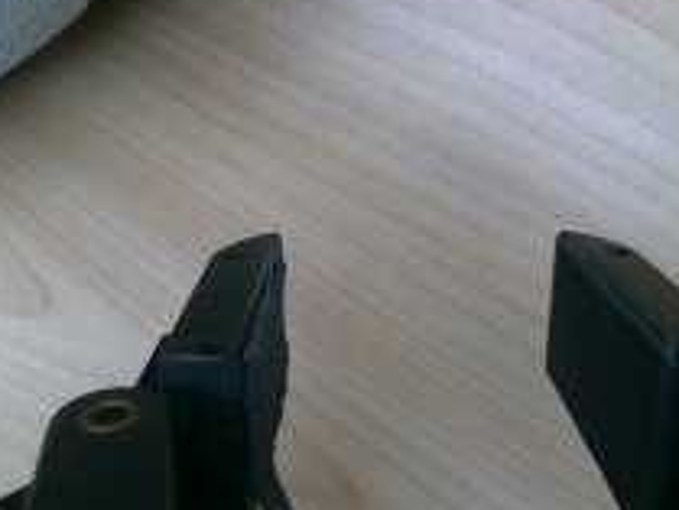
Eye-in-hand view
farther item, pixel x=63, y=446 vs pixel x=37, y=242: Pixel x=37, y=242.
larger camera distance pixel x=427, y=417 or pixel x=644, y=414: Pixel x=427, y=417.
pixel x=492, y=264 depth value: 16 cm.
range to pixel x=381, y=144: 16 cm.
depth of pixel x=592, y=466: 16 cm.
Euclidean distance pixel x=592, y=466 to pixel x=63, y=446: 13 cm.
